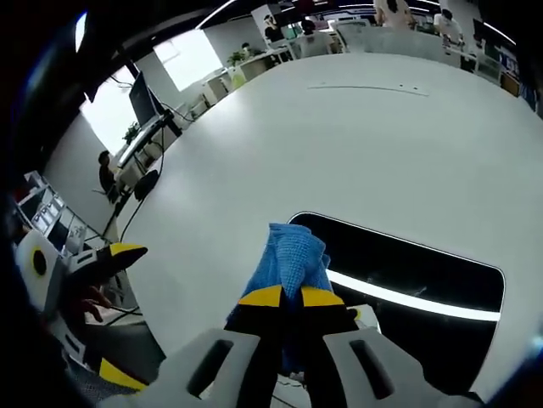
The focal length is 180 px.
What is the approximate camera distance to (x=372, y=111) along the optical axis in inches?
9.41

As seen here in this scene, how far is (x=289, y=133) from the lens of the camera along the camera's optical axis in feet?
0.885

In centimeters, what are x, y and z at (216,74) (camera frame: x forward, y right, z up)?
(339.4, -162.0, 334.0)

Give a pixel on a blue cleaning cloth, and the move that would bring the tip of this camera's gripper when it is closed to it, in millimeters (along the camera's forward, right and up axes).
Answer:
(288,259), offset (-25, -6, 24)

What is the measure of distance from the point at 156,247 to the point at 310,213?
9.74 inches

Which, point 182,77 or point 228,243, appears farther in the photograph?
point 182,77

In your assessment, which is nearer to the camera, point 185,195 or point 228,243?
point 228,243

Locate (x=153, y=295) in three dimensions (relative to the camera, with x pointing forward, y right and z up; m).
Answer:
(0.180, -0.180, -0.125)

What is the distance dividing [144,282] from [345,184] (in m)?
0.316

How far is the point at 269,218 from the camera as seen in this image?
0.187 metres

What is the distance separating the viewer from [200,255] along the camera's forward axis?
7.51 inches

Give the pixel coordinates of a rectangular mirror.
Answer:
(424,268)

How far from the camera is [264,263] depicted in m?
0.118

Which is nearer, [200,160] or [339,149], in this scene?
[339,149]

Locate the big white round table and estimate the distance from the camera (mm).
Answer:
(356, 136), 215 mm

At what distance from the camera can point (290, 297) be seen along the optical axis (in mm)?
93

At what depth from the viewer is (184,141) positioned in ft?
1.623

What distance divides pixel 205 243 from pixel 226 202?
6.0cm

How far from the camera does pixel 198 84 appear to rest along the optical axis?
11.275ft

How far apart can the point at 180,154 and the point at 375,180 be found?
482mm
